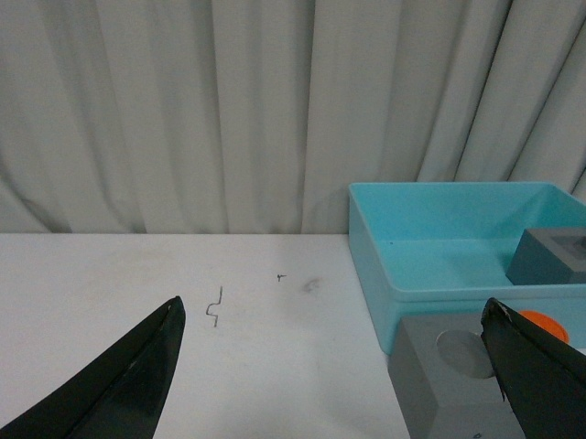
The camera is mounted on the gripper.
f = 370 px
- How far are you from the square-recessed gray cube at <550, 255>? Measure from the fingertips.
- 44.0 centimeters
